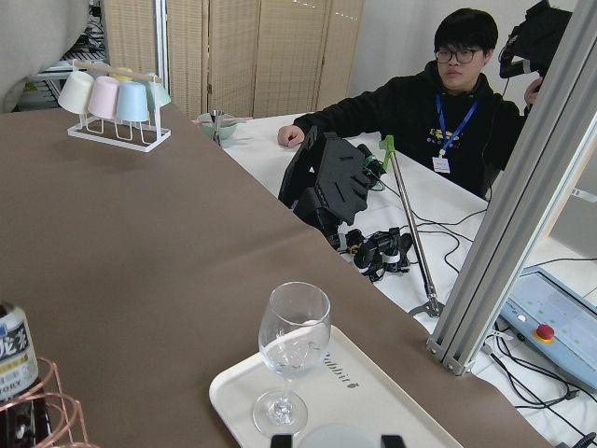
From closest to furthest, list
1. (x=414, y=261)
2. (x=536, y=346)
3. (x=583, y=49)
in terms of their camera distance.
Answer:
(x=583, y=49) → (x=536, y=346) → (x=414, y=261)

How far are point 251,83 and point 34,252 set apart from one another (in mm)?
1695

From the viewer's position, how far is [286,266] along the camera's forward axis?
2.599ft

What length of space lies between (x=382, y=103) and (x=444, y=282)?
33.47 inches

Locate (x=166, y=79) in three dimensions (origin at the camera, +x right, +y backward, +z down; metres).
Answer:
(-0.422, -1.370, -0.454)

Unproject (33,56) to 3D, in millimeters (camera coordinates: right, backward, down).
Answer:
(-1016, -1637, -633)

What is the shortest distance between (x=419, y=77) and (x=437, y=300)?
0.963 metres

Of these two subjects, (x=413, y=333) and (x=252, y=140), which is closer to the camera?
(x=413, y=333)

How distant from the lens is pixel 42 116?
1.200 metres

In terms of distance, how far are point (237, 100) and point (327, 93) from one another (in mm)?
661

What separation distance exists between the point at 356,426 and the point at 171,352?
10.67 inches

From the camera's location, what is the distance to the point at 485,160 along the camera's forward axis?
151.4 centimetres

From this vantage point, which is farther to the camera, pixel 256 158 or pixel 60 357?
pixel 256 158

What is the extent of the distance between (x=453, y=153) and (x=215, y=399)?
1.267m

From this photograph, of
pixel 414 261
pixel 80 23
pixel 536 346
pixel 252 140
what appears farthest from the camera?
pixel 80 23

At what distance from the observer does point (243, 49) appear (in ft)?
6.783

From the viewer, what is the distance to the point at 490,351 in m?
0.807

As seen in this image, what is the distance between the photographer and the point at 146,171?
3.334 ft

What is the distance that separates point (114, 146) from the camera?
1105 mm

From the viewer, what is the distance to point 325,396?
1.892 ft

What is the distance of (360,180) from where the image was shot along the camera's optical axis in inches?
42.25

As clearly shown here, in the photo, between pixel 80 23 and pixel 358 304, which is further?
pixel 80 23

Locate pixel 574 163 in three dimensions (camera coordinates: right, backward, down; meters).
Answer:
(0.286, -0.449, -0.061)
